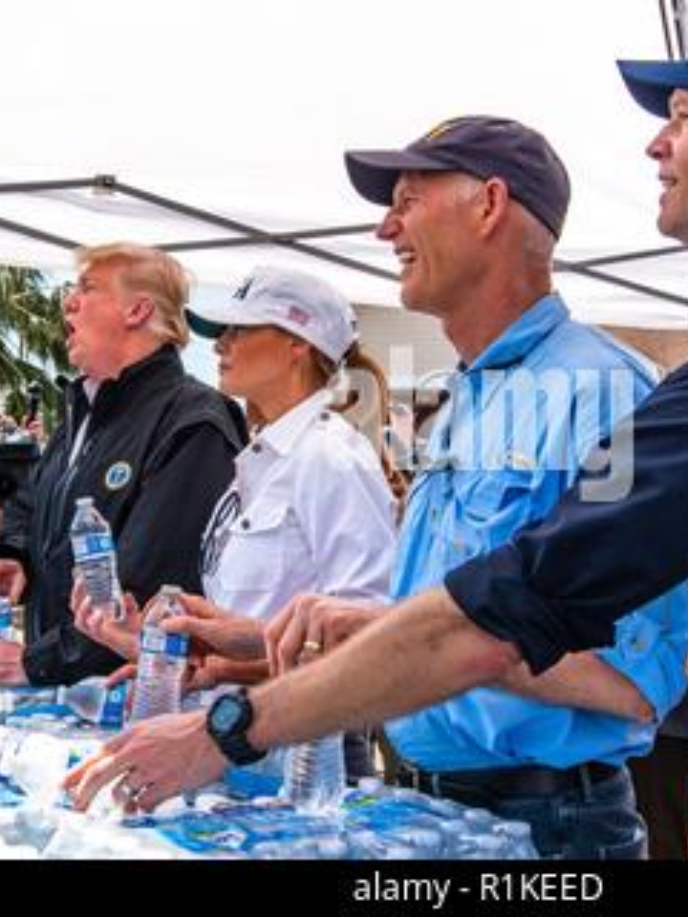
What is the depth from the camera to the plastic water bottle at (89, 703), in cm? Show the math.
Opposite edges: (56, 699), (128, 699)
Actual size across the line of sight ~ 14.0 cm
Size in the image = 128 - 56 = 72 px
Focal length ~ 1280 px
Distance = focal length * actual size / size in the image = 1280 * 14.0 / 72 = 248.9 cm
